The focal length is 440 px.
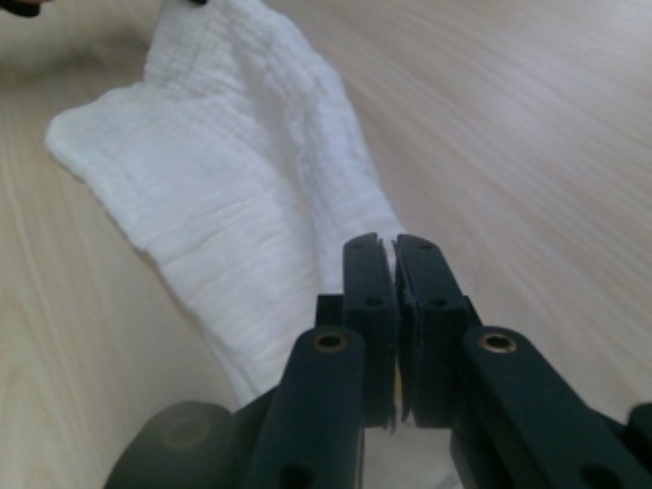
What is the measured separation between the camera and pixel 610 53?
263mm

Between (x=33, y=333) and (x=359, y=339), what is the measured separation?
0.18 metres

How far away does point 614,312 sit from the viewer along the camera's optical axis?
16.2 cm

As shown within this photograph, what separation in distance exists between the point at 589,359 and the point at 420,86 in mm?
180

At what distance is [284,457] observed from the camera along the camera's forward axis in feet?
0.16

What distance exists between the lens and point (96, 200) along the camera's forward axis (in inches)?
9.29

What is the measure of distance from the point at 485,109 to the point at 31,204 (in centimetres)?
25.2

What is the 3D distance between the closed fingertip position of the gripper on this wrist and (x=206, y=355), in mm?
94

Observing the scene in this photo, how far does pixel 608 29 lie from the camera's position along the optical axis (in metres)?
0.28

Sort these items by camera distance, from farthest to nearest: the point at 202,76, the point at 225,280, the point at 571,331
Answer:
the point at 202,76 > the point at 225,280 > the point at 571,331

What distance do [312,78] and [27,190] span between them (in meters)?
0.17

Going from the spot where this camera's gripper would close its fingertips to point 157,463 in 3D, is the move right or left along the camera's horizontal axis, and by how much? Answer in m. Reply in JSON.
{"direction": "left", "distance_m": 0.035}

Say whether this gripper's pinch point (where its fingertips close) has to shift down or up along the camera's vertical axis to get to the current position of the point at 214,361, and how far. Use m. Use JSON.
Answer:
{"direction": "down", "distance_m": 0.037}

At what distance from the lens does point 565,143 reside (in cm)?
22.0

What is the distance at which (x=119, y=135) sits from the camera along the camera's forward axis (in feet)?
0.85

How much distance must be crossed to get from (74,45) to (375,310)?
0.38 meters

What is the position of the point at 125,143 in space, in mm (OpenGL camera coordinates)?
(-112, 57, -254)

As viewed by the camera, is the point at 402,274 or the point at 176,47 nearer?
the point at 402,274

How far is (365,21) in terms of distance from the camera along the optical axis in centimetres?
32.0

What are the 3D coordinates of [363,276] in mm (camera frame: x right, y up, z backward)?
(7, -6, -86)

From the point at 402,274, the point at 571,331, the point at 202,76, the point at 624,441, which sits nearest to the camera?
the point at 624,441

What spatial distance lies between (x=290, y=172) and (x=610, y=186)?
0.498 ft

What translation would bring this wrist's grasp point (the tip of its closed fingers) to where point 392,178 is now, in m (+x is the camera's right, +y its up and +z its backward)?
(0.018, 0.042, -0.108)

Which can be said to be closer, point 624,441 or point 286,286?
point 624,441

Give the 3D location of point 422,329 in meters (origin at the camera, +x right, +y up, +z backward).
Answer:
(0.017, -0.014, -0.075)

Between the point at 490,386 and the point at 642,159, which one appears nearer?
the point at 490,386

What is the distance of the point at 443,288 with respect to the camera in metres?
0.08
